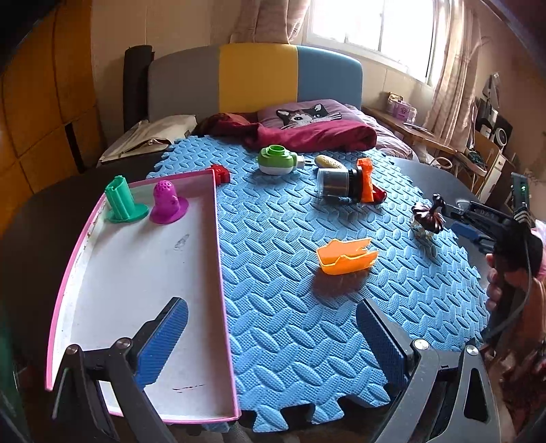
The estimated depth of the point at column 116, row 255 from the camera is 207 millimetres.
Looking through the camera, the point at column 206, row 274 is about 202 millimetres away.
The range from the camera to the point at column 309, row 394 is 132 millimetres.
The distance from the camera to the point at column 186, row 125 exceeds that to the point at column 159, row 244 by 430 millimetres.
